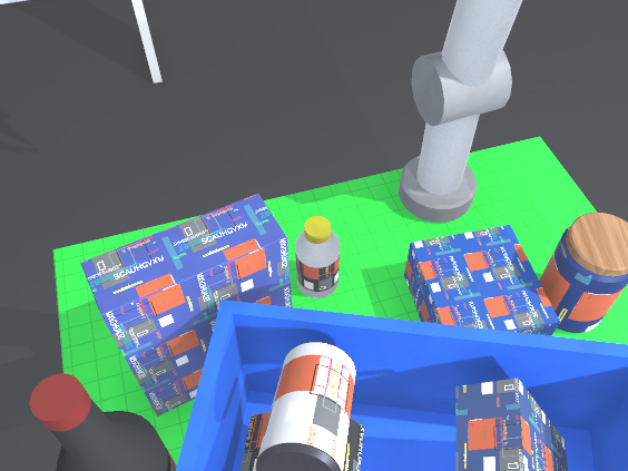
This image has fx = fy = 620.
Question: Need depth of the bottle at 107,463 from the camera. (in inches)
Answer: 16.6 inches

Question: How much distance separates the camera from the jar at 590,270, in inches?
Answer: 25.2 inches

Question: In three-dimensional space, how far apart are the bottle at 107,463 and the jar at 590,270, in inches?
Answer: 19.6 inches

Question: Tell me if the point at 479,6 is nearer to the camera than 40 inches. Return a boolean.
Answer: true

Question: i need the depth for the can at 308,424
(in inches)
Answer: 18.2 inches

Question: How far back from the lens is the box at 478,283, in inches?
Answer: 27.3 inches

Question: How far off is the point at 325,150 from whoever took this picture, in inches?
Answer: 80.0 inches

